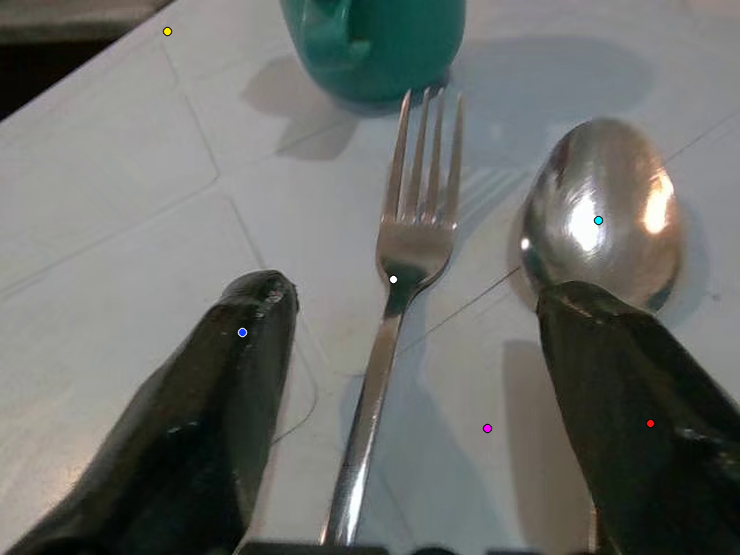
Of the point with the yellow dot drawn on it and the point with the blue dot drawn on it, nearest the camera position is the point with the blue dot drawn on it.
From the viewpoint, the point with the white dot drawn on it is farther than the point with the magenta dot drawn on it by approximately 24 millimetres.
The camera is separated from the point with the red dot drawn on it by 67 millimetres.
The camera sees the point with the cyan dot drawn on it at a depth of 118 millimetres.
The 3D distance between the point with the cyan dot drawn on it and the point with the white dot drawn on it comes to 55 millimetres.
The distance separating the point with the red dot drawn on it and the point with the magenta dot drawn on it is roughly 45 millimetres.
